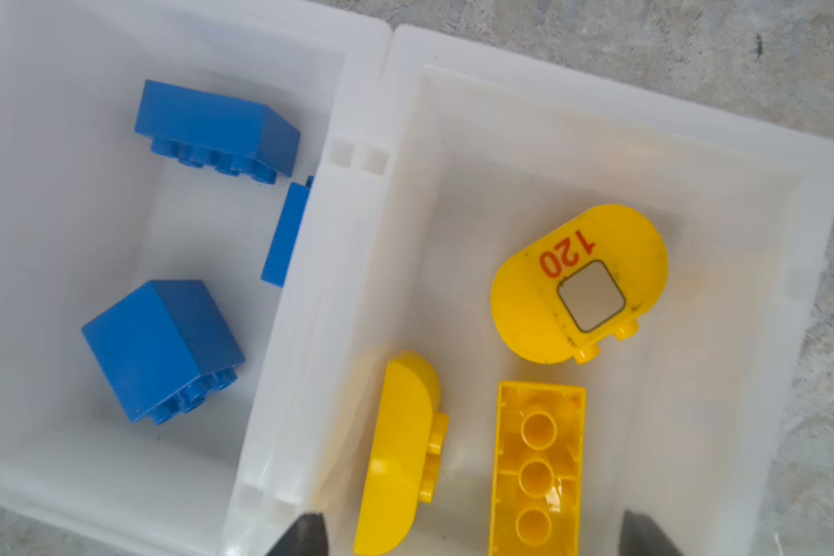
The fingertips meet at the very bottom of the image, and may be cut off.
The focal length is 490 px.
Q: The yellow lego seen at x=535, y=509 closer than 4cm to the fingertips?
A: No
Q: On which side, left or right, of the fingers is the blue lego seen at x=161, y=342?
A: Left
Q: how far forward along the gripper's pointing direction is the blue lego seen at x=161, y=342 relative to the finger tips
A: Approximately 8.7cm
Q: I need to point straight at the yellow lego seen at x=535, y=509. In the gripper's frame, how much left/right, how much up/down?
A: 2.4cm to the right, then 6.8cm down
